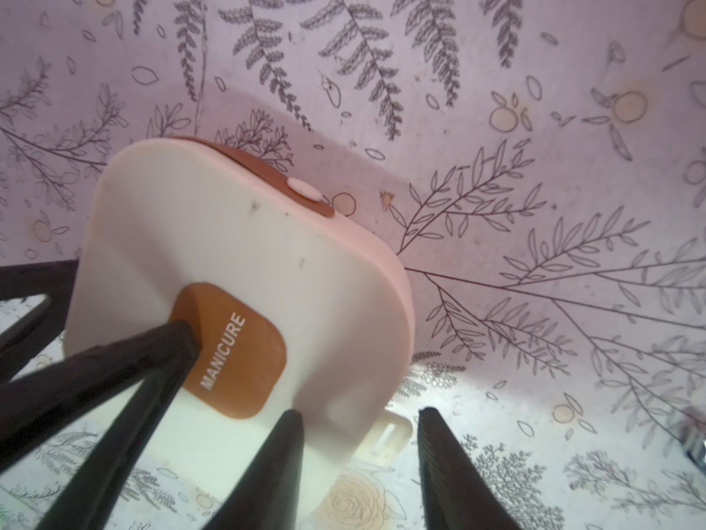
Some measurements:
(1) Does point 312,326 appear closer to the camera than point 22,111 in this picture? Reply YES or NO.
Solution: YES
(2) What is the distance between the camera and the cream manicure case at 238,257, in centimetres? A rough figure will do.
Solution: 9 cm
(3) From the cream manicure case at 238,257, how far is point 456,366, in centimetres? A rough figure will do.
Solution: 9 cm
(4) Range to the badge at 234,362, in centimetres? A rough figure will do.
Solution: 10 cm
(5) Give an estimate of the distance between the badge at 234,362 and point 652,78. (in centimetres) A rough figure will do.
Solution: 15 cm
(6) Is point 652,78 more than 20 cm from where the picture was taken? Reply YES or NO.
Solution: NO
